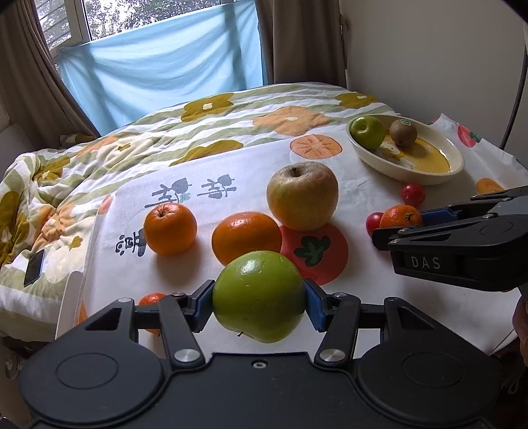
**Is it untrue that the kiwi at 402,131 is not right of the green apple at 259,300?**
yes

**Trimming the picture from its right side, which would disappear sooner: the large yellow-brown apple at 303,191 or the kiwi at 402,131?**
the kiwi

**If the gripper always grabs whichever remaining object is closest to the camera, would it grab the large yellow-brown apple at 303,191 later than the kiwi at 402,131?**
no

